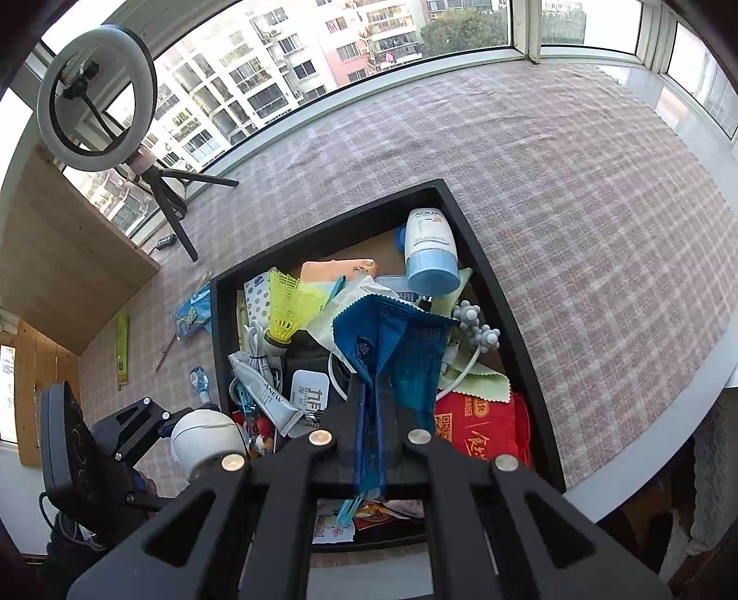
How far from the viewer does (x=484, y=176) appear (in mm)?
332

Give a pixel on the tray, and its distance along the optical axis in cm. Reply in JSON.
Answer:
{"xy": [494, 288], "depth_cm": 24.1}

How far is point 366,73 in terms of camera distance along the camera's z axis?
0.43 metres

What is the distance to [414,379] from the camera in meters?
0.13

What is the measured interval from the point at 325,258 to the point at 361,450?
295mm

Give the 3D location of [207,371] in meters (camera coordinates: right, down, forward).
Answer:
(-0.234, 0.092, 0.357)

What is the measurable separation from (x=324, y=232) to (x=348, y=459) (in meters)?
0.28

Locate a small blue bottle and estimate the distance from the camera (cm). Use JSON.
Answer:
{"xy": [198, 381], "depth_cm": 33.8}

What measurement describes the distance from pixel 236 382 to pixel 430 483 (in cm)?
27.6

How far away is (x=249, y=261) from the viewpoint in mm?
330

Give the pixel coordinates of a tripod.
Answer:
(96, 115)

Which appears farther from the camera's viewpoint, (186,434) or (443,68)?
(443,68)

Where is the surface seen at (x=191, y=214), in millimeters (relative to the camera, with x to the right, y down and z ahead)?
(-371, -194, 486)

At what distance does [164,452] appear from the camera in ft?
1.12

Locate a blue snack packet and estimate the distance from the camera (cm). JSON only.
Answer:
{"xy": [392, 346], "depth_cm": 11.8}

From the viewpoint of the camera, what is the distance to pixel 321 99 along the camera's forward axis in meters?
0.46

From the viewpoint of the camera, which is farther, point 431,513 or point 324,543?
point 324,543

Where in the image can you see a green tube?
[122, 351]

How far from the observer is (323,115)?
1.514 feet

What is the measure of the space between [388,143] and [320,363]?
344 mm

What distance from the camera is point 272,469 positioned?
0.07 m

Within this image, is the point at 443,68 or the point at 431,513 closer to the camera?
the point at 431,513

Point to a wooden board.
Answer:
[69,258]
